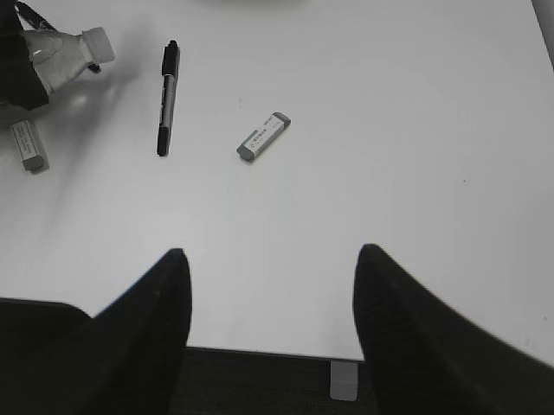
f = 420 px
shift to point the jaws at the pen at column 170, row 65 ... Left 10 centimeters, up 1 centimeter.
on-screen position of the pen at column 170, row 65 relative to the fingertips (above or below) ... Above.
